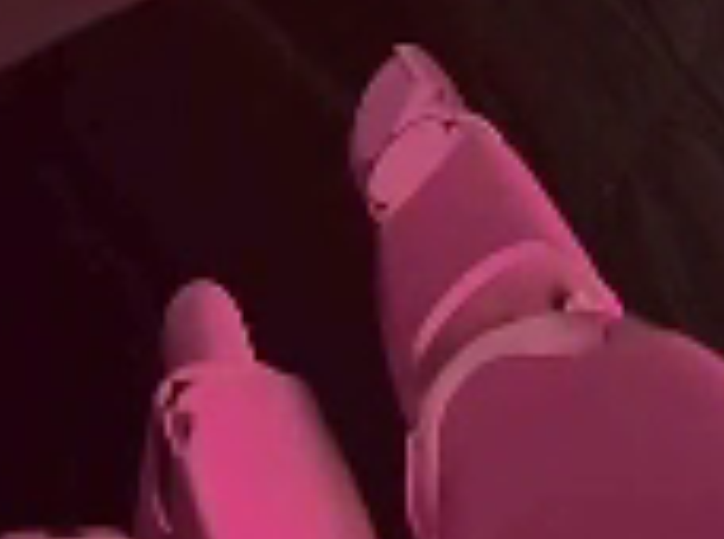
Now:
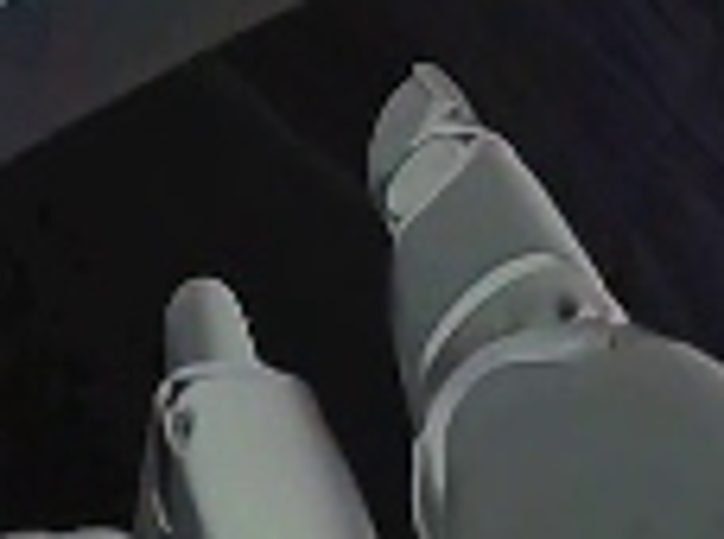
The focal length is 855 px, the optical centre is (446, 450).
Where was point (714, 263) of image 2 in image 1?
[720, 217]
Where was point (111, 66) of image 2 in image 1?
out of view
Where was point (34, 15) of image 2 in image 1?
out of view
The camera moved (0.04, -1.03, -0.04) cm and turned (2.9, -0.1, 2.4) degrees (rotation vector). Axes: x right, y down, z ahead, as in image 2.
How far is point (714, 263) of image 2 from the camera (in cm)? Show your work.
Same point in image 1: (720, 217)
Lens distortion: too large to triangulate
Depth by eye ≈ 141.6 cm
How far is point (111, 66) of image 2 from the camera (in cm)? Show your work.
Same point in image 1: out of view, so can't triangulate
Depth by eye ≈ 38.8 cm
